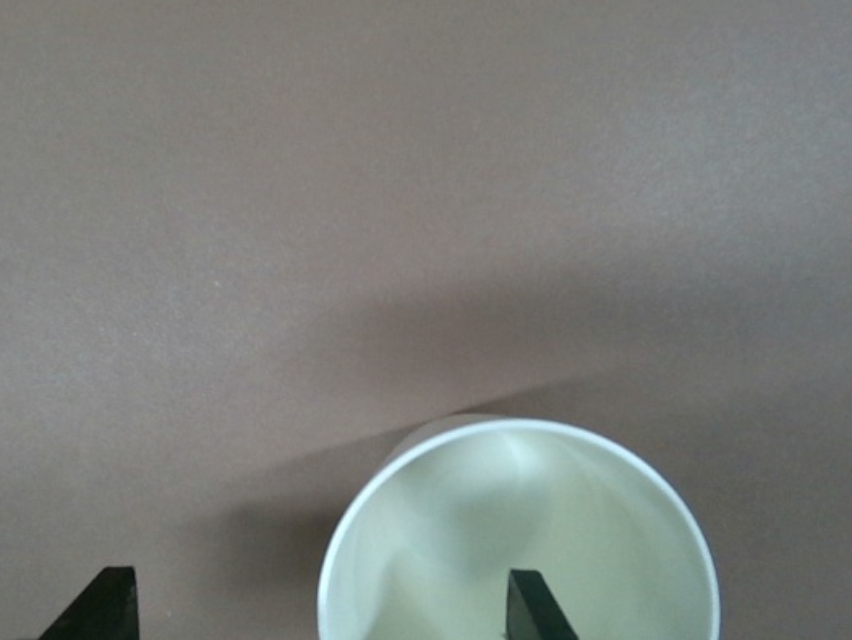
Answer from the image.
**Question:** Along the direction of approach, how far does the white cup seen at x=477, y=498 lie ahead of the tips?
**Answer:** 1.4 in

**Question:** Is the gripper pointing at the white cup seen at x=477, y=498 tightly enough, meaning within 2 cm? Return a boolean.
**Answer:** false

